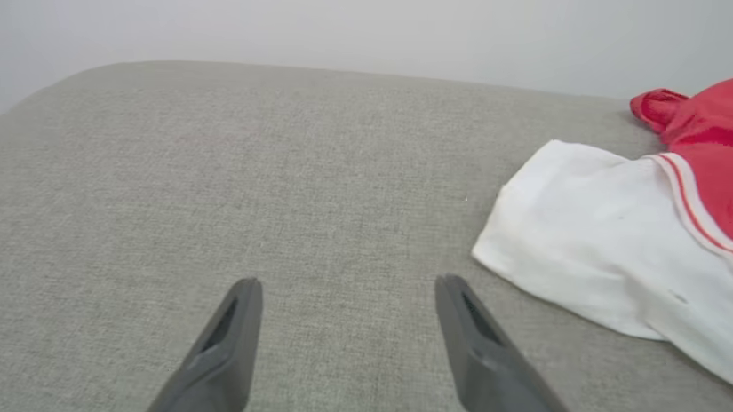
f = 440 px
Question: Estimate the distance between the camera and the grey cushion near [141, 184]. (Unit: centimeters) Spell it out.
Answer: twenty-six centimetres

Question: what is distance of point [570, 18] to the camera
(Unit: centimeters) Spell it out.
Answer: fifty centimetres

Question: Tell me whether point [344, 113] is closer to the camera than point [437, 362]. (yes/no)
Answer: no

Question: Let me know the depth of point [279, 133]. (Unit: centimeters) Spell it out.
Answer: thirty centimetres

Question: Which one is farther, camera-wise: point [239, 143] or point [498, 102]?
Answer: point [498, 102]

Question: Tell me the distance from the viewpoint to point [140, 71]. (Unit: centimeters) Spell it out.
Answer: forty-one centimetres

